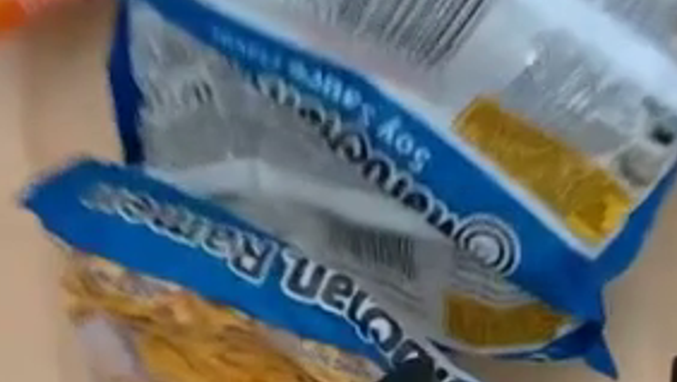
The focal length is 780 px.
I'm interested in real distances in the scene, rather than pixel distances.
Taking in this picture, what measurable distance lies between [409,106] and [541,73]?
0.083 feet

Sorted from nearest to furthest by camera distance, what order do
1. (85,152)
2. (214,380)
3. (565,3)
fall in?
(565,3) < (214,380) < (85,152)

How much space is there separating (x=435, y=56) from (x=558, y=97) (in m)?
0.03

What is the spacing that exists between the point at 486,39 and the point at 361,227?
47 millimetres

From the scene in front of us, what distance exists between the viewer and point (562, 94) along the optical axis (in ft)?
0.48

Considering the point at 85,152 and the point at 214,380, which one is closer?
the point at 214,380

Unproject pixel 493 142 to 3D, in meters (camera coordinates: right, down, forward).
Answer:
(0.030, -0.009, 0.150)

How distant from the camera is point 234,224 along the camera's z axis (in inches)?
6.08

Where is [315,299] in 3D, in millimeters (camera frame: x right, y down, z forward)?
(-4, 20, 149)

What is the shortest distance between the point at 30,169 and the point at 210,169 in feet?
0.31

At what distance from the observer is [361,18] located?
140mm

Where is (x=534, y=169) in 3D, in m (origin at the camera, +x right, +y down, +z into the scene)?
(0.039, -0.004, 0.152)

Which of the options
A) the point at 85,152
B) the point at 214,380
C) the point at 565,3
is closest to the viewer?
the point at 565,3

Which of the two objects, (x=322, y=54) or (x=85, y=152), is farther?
(x=85, y=152)

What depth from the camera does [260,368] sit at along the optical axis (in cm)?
15.8

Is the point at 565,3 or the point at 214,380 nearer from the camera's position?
the point at 565,3

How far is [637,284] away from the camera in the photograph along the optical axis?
193mm

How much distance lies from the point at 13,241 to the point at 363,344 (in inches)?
5.41

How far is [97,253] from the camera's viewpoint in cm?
15.7

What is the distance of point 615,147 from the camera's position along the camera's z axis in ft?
0.49

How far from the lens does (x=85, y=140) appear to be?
23.5 centimetres

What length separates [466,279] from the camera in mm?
166
